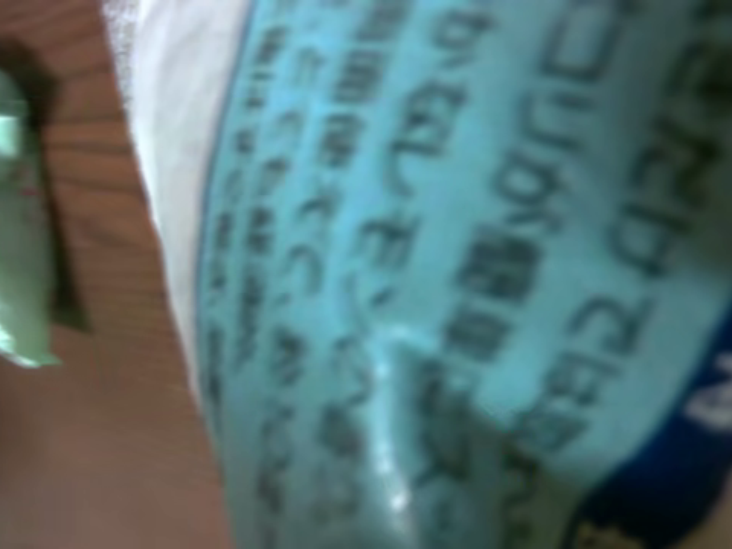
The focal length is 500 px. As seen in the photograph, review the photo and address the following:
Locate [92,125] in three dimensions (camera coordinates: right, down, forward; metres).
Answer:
(-0.099, -0.054, 0.181)

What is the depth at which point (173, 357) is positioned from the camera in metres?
0.18

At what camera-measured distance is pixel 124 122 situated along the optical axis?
0.557 ft

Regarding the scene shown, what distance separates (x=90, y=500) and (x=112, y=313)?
11.3cm

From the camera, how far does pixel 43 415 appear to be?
0.841 ft

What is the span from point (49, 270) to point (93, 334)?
3.3 centimetres

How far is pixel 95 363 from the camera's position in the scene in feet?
0.71

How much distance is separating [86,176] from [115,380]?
8.4 cm

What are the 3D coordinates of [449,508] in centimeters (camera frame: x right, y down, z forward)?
(0.9, 2.5, 5.4)

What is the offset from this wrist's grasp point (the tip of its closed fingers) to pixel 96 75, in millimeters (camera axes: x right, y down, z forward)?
(-96, -104, 78)

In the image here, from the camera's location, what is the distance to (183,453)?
19.1 centimetres

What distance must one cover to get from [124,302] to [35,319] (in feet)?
0.13

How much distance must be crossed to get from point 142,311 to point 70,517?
0.16 metres

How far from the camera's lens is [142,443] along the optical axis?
207 millimetres

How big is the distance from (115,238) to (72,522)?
17.5cm

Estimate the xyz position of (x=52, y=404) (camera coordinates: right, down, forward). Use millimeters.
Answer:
(-156, 65, 248)

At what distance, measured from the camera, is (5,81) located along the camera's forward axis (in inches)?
7.38

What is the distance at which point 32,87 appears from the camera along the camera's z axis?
19.7 cm

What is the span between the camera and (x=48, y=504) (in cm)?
27.8
